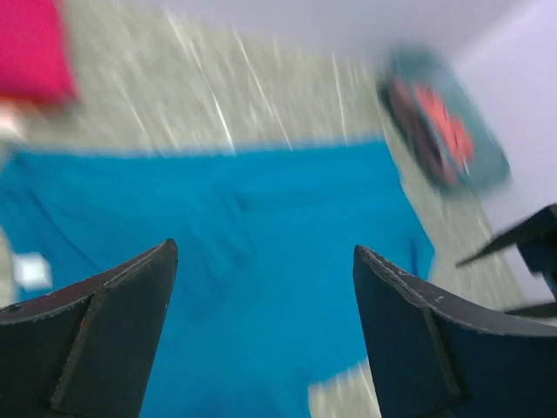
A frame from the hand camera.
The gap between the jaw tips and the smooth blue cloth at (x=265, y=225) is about 322 mm.
